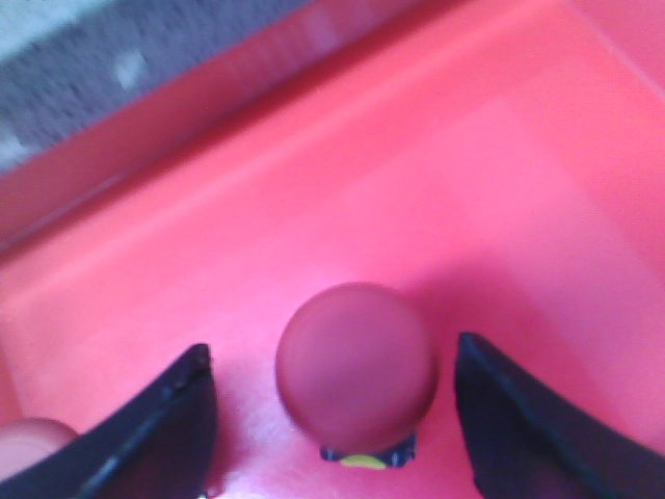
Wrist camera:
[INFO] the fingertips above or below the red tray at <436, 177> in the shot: Below.
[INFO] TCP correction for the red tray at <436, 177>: 1.6in to the right and 0.7in up.
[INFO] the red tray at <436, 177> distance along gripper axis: 4.4in.
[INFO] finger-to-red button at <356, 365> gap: 0.2in.
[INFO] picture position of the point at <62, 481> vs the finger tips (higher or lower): Lower.
